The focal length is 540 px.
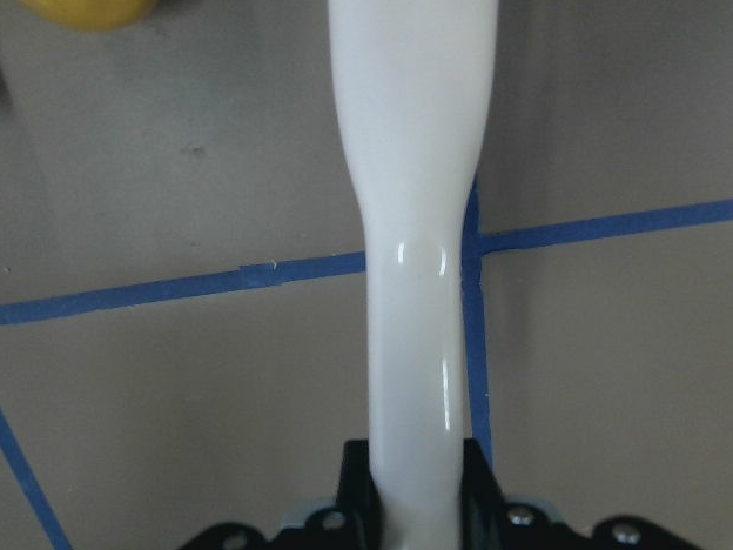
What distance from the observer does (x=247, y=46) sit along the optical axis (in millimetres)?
204

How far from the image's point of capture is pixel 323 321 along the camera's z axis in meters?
0.254

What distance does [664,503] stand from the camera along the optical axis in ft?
1.011

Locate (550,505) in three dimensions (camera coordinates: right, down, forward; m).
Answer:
(0.104, 0.130, 0.305)

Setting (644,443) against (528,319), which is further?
(644,443)

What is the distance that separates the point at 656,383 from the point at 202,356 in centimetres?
22.6

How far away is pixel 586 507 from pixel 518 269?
6.25 inches

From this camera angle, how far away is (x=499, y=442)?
11.27 inches

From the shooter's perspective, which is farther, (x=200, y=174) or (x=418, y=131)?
(x=200, y=174)

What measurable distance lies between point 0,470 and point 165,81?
0.734ft

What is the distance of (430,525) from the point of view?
0.126 meters

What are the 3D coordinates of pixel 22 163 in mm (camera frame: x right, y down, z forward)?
(-138, -45, 220)

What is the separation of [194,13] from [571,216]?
17.2cm

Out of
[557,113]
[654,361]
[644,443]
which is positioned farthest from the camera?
[644,443]

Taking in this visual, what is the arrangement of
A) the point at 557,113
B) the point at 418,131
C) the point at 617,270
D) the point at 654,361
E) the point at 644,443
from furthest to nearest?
1. the point at 644,443
2. the point at 654,361
3. the point at 617,270
4. the point at 557,113
5. the point at 418,131

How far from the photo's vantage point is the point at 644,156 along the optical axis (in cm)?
22.6

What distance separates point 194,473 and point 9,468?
0.095 metres

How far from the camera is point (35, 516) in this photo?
0.300m

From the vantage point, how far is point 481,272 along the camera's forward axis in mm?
245

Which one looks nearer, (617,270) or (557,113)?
(557,113)

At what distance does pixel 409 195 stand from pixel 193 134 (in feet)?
0.434

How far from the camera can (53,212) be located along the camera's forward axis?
228 mm

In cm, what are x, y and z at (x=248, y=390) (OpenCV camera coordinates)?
(-5.8, 5.7, 26.9)
